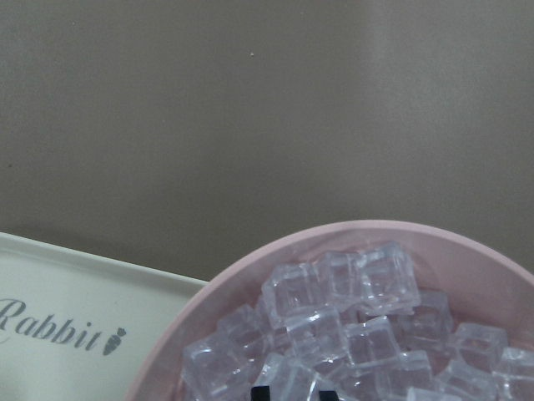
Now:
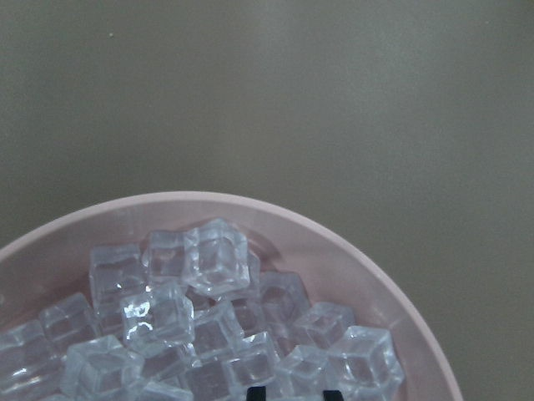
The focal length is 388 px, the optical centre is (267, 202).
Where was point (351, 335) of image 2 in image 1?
[511, 357]
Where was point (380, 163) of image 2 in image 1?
[498, 184]
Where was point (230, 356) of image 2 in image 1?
[393, 370]
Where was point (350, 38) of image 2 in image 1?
[463, 61]
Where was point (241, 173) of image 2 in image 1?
[365, 191]
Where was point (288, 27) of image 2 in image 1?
[404, 49]
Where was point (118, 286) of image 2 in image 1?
[297, 299]
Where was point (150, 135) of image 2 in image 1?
[279, 152]
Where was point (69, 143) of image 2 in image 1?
[205, 158]
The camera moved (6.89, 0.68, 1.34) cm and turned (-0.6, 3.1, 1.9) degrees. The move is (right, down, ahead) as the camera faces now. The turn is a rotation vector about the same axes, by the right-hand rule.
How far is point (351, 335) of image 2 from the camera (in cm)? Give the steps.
Same point in image 1: (511, 357)
Lens distortion: small
Without the rotation = (511, 357) rotated by (0.6, -3.1, -1.9) degrees = (486, 340)
Parallax in x = 486 - 351 = 135 px
Pixels from centre = 486 - 267 = 219 px
Depth = (focal length * move right - pixels from centre * move ahead) / parallax = (388 * 6.89 - 219 * 1.34) / 135 = (2673.32 - 293.46) / 135 = 2379.86 / 135 = 17.6 cm
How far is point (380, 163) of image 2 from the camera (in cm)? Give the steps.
Same point in image 1: (498, 184)
Lens distortion: small
Without the rotation = (498, 184) rotated by (0.6, -3.1, -1.9) degrees = (470, 173)
Parallax in x = 470 - 380 = 90 px
Pixels from centre = 470 - 267 = 203 px
Depth = (focal length * move right - pixels from centre * move ahead) / parallax = (388 * 6.89 - 203 * 1.34) / 90 = (2673.32 - 272.02) / 90 = 2401.3 / 90 = 26.7 cm
